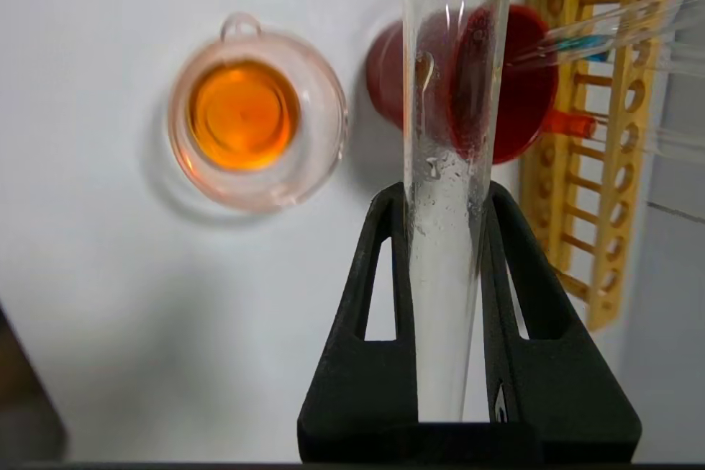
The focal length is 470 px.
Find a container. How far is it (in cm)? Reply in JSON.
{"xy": [247, 114], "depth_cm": 26.1}
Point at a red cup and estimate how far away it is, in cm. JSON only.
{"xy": [514, 82], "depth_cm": 27.9}
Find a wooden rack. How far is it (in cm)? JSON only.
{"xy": [607, 167], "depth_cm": 32.9}
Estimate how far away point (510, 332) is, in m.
0.122
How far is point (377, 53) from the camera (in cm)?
28.2
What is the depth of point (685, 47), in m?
0.470
